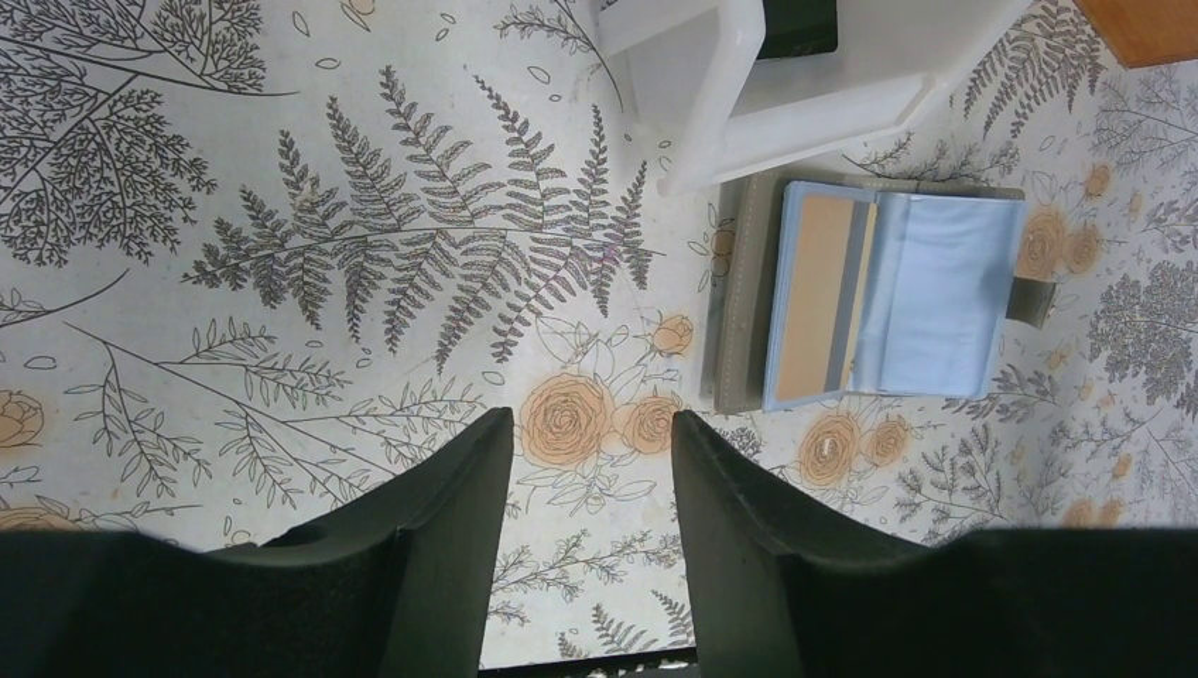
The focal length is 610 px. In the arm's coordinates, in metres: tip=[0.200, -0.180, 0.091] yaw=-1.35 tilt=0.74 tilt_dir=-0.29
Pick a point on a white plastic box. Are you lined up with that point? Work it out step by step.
White plastic box: at (750, 116)
Where the gripper would land if lowered vertically: (501, 345)
Offset right in the image: about 0.070 m
Offset up in the image: about 0.079 m
Image right, in the arm's axes = (cos(yaw), sin(yaw)) = (cos(-1.35), sin(-1.35)) = (0.219, -0.976)
Image up, in the arm's axes = (-sin(yaw), cos(yaw)) = (0.976, 0.219)
Move = offset right * image right + offset up * image up = 0.070 * (0.219, -0.976) + 0.079 * (0.976, 0.219) = (0.092, -0.051) m
Goal = tip + move = (0.200, -0.180) + (0.092, -0.051) = (0.292, -0.231) m
Distance to move = sqrt(0.092^2 + (-0.051)^2) = 0.105 m
Lined up (within 0.02 m)? 0.105 >= 0.02, so no
